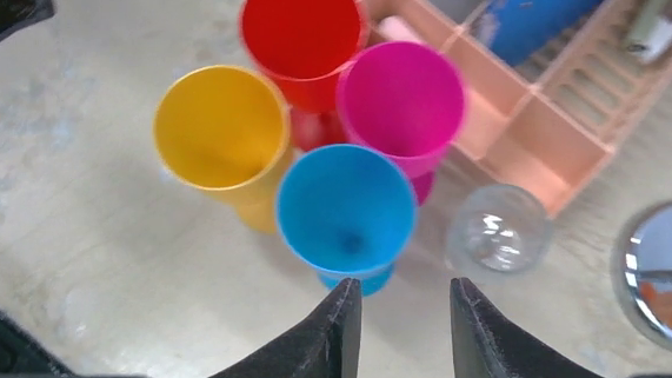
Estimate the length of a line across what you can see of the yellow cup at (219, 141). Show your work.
Actual size ≈ 8.7 cm
Endpoints: (154, 126), (291, 159)
Size in the image = √((291 − 154)² + (159 − 126)²) = 141 px
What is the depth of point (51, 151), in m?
0.47
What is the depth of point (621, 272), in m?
0.48
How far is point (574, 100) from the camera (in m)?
0.51
